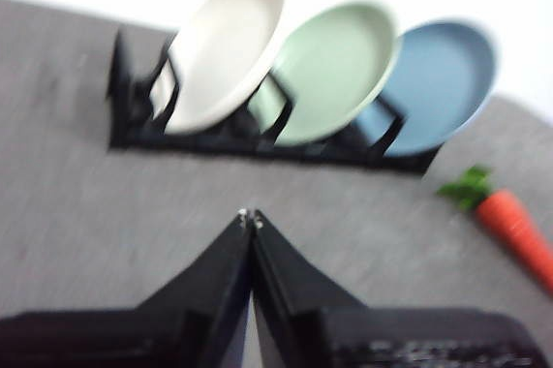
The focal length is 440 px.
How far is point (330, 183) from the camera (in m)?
0.50
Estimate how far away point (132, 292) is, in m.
0.30
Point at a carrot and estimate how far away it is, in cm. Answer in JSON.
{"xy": [500, 210], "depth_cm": 50.1}
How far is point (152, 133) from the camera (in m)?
0.43
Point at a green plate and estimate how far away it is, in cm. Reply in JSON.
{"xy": [334, 63], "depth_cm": 53.9}
